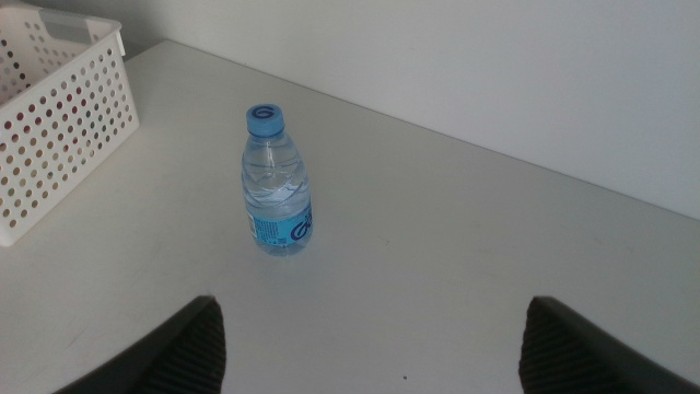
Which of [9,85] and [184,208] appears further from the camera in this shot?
[9,85]

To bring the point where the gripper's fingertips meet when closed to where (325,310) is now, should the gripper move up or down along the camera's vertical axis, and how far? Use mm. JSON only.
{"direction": "down", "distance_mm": 80}

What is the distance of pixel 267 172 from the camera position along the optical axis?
0.45 m

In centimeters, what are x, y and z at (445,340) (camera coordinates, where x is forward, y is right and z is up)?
(45.8, 8.8, -13.4)

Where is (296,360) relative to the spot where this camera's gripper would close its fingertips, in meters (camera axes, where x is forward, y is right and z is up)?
(0.327, -0.054, -0.116)

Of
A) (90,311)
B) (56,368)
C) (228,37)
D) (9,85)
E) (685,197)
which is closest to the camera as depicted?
(56,368)

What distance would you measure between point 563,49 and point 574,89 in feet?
0.16

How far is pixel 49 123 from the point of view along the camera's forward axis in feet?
1.74

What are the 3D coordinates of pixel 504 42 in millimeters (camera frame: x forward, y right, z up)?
(561, 175, 173)

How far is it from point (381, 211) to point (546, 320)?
1.547ft

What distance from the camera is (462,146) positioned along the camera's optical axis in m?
0.66

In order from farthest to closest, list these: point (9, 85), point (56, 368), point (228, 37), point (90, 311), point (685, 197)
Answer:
point (228, 37) → point (9, 85) → point (685, 197) → point (90, 311) → point (56, 368)

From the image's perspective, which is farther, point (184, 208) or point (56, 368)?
point (184, 208)

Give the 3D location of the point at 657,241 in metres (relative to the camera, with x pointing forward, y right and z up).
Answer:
(0.544, 0.337, -0.050)

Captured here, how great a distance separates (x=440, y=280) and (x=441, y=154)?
202 millimetres

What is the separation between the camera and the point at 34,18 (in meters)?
0.62

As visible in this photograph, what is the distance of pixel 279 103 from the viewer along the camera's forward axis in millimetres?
733

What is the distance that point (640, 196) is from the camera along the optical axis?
594 millimetres

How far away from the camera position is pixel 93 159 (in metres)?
0.62

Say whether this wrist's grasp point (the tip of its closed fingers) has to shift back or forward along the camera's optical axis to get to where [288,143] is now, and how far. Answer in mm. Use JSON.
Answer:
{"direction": "forward", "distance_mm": 332}

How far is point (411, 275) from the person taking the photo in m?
0.51

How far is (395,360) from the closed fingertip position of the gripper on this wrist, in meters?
0.35

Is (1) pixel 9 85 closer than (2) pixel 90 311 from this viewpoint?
No

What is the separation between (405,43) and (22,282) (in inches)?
19.92

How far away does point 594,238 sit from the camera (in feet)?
1.80

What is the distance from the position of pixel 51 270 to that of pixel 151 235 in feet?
0.33

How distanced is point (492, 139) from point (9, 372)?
58.0cm
